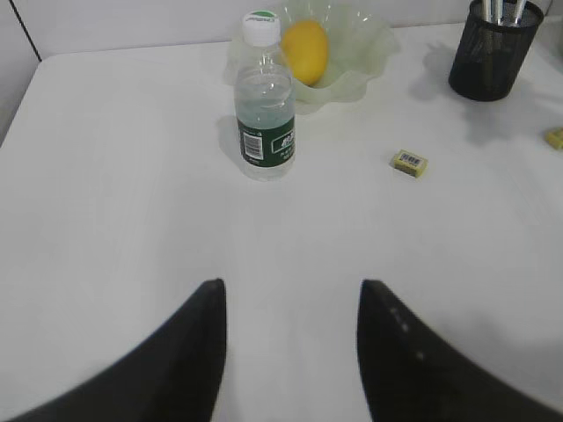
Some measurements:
**Depth of the spot at x=472, y=387 from the viewer?
A) 0.034 metres
B) 0.070 metres
C) 0.017 metres
D) 0.008 metres**
B) 0.070 metres

**Distance of the spot at x=431, y=95 relative to the spot at x=435, y=194?
A) 0.105 metres
B) 0.172 metres**
B) 0.172 metres

**How far away does the spot at x=435, y=194 sit from the point where this was shot?
A) 0.244 metres
B) 0.456 metres**
B) 0.456 metres

**I'm wondering how far the spot at x=220, y=336 is from the spot at x=333, y=288.
A) 0.112 metres
B) 0.180 metres
C) 0.288 metres
D) 0.462 metres**
C) 0.288 metres

**Is the spot at x=33, y=372 more distant from the camera than 0.7 metres?
A) Yes
B) No**
B) No

**Distance between the spot at x=33, y=372 and the spot at x=472, y=387 please
A) 0.252 metres
B) 0.374 metres
C) 0.554 metres**
B) 0.374 metres

**How far is the spot at x=220, y=336 from me, looking through this camera?
A) 0.109 metres
B) 0.160 metres
C) 0.075 metres
D) 0.233 metres**
A) 0.109 metres

